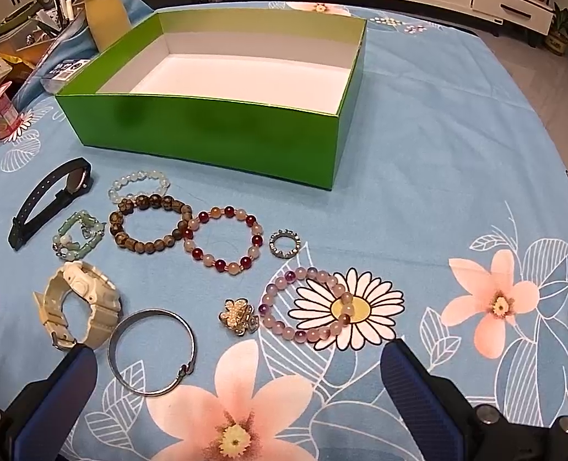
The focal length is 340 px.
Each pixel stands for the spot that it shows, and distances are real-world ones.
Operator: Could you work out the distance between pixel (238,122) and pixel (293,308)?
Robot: I'd say 137 millimetres.
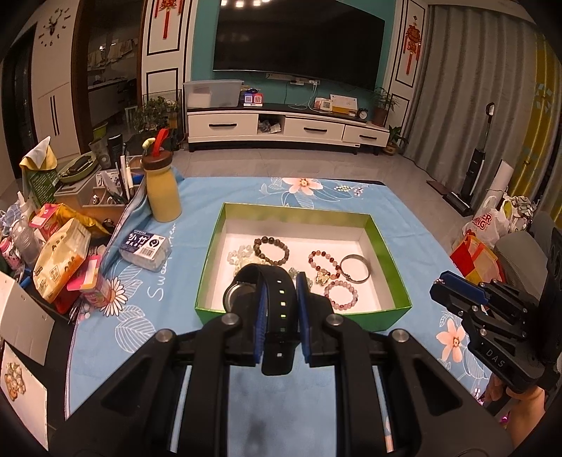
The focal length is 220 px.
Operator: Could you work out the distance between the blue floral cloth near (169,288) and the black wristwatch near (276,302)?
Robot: I'd say 269 millimetres.
